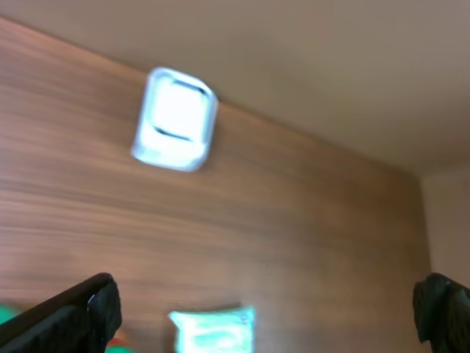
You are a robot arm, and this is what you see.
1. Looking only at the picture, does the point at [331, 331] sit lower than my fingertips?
Yes.
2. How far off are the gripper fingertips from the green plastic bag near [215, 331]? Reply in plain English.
The Euclidean distance from the gripper fingertips to the green plastic bag near [215, 331] is 401 millimeters.
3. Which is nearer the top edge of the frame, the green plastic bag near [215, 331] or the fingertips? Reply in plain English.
The fingertips are closer to the top edge than the green plastic bag near [215, 331].
